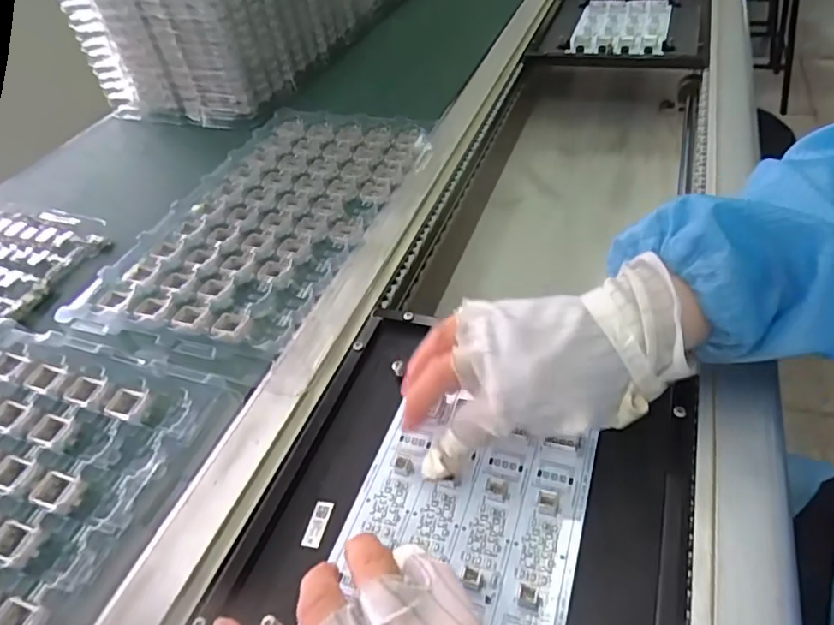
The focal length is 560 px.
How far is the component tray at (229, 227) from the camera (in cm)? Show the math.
Opposite edges: (56, 319), (425, 130)
Actual size ≈ 38.1 cm
Size in pixels = √((425 - 56)² + (319 - 130)²) = 415 px
Depth = focal length · actual size / size in pixels = 560 · 38.1 / 415 = 51.4 cm
